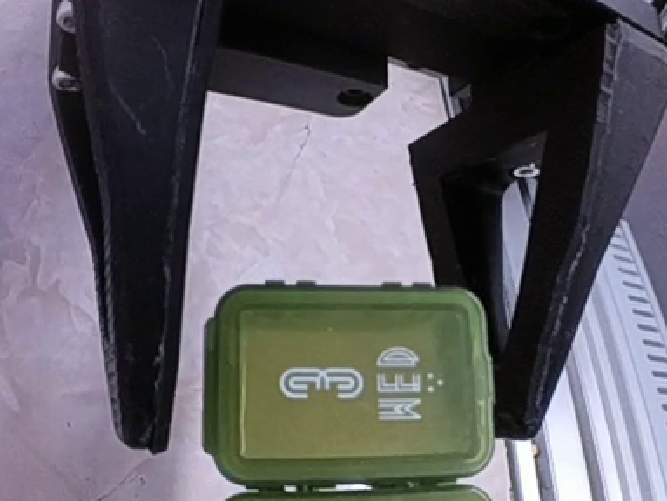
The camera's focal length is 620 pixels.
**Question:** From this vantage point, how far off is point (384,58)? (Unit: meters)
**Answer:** It's 0.124 m away.

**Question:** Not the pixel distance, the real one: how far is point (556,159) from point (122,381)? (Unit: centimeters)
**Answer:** 7.8 cm

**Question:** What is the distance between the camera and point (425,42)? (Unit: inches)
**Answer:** It's 4.6 in away.

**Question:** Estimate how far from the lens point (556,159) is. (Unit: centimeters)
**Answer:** Depth: 10.1 cm.

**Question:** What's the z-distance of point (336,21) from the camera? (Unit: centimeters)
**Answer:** Estimated at 11.2 cm.

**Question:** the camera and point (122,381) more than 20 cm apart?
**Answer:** No

